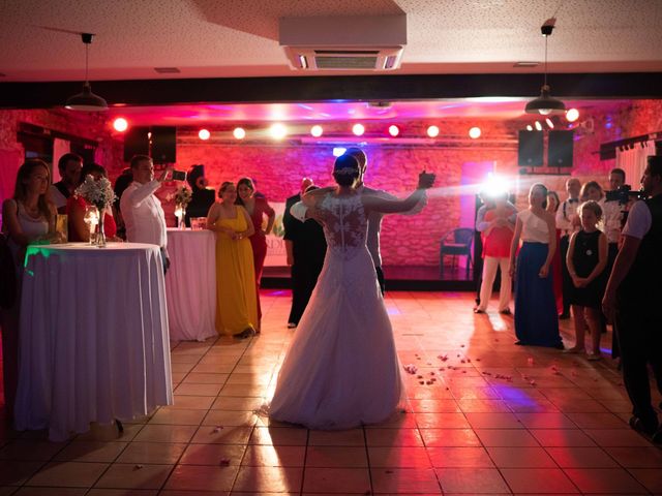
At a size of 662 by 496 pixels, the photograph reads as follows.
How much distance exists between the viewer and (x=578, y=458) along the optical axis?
3.26 meters

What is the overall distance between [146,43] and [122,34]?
1.12ft

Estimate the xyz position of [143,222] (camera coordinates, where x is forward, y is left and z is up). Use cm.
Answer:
(514, 152, 21)

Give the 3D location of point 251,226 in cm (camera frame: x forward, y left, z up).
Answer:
(634, 79, 21)

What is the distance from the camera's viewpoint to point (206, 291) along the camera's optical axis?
617cm

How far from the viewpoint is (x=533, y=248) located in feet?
19.4

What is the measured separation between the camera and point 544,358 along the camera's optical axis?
5520mm

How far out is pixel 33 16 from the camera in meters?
5.06

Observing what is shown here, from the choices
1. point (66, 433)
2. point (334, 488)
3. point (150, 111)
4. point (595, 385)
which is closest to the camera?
point (334, 488)

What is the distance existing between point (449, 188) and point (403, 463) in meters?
10.1

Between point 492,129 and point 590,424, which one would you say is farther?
point 492,129

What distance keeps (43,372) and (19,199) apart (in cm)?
107

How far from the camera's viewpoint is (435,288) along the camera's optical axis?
10156 millimetres

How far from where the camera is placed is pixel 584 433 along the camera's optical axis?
363cm

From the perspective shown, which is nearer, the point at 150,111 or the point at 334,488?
the point at 334,488

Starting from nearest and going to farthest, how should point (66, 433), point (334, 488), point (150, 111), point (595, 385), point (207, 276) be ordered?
point (334, 488)
point (66, 433)
point (595, 385)
point (207, 276)
point (150, 111)

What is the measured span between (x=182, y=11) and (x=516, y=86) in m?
3.96

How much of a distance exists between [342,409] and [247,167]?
9.88 metres

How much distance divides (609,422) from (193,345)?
3.58 metres

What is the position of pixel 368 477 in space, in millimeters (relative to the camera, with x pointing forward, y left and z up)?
(2984, -178, -1084)

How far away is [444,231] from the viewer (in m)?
13.0

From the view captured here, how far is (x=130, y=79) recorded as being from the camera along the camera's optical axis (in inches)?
298
